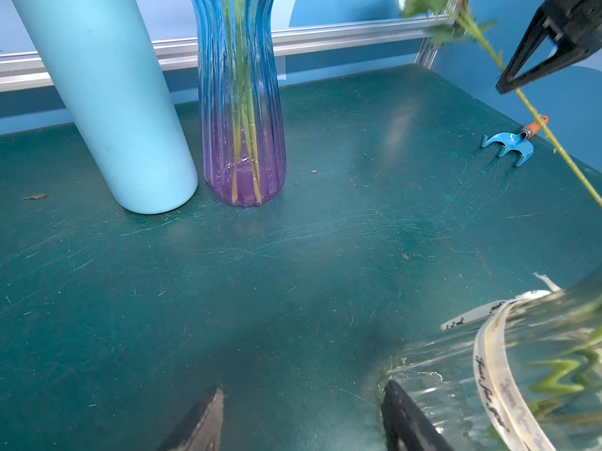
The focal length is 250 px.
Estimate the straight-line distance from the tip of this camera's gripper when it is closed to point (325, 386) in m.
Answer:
0.139

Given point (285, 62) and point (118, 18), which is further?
point (285, 62)

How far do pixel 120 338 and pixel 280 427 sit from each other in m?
0.155

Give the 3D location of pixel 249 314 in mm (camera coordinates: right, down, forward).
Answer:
(-50, 81, 240)

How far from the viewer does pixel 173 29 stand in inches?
15.78

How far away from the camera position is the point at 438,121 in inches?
19.68

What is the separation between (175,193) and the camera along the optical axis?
289 millimetres

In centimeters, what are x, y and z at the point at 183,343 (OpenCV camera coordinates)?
(-10.3, 9.8, 21.9)

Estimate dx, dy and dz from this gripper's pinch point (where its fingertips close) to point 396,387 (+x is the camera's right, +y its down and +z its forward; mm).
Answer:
(32, -3, -8)

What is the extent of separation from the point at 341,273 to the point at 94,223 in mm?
279

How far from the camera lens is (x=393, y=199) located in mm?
355

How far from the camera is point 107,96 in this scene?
8.16 inches

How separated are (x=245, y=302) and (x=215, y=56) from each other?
20.5 centimetres

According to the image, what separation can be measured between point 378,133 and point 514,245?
0.258m

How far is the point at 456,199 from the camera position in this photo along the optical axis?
368 millimetres

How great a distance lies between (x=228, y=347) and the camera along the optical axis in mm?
220

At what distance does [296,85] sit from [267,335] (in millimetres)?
467

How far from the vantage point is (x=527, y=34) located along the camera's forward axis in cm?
29.8

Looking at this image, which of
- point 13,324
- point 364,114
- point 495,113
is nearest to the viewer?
point 13,324

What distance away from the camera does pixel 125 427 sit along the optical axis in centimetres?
18.1

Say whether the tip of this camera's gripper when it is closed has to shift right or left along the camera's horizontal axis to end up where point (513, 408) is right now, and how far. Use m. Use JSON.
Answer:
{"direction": "right", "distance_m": 0.084}

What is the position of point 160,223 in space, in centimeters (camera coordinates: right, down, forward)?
(-16.1, -0.2, 29.2)

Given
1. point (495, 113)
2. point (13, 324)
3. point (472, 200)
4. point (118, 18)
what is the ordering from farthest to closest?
1. point (495, 113)
2. point (472, 200)
3. point (13, 324)
4. point (118, 18)

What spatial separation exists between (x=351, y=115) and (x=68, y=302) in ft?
1.541

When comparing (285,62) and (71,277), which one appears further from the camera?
(285,62)

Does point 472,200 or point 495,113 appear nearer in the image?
point 472,200

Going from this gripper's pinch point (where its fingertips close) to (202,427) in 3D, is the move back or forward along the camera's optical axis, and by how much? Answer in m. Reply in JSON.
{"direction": "back", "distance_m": 0.024}
